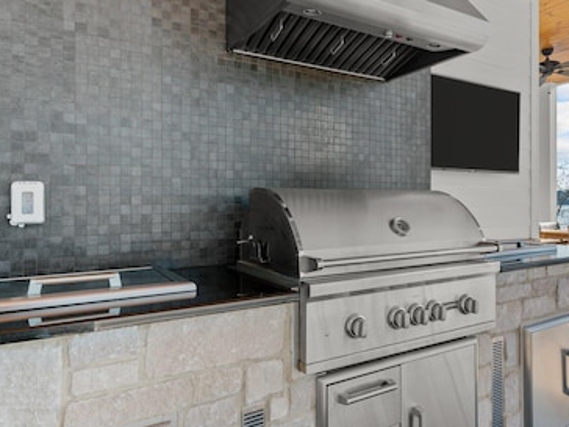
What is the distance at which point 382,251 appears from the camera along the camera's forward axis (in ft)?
4.95

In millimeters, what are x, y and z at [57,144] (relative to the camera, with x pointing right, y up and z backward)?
(-783, 240, -1641)

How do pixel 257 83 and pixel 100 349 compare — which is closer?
pixel 100 349

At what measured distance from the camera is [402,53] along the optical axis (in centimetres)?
203

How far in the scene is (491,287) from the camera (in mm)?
1702

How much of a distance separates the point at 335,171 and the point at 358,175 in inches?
5.9

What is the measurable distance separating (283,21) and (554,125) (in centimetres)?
676

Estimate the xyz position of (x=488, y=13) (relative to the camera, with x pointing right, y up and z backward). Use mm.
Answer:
(1578, 1536, -3141)

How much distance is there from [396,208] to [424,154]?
93 cm

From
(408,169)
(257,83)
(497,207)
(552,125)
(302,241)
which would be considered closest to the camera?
(302,241)

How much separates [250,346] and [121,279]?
484 mm

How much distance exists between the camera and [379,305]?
1.44m

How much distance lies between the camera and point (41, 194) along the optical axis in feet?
5.24

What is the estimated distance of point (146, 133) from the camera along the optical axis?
176 centimetres

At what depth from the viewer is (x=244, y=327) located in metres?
1.28

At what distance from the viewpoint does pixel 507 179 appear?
3206 millimetres

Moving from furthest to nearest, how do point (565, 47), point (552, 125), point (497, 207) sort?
point (552, 125), point (565, 47), point (497, 207)

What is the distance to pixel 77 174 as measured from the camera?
1.66 metres

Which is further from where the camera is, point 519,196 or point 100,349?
point 519,196

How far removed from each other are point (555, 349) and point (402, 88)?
1.62 metres

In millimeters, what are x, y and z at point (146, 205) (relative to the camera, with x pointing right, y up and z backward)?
(-521, 28, -1761)

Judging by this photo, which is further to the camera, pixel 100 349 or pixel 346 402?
pixel 346 402

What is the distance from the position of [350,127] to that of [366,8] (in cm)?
74
